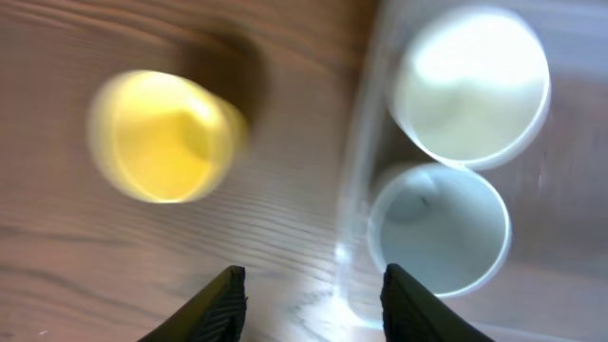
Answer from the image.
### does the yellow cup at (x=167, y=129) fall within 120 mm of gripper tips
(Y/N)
N

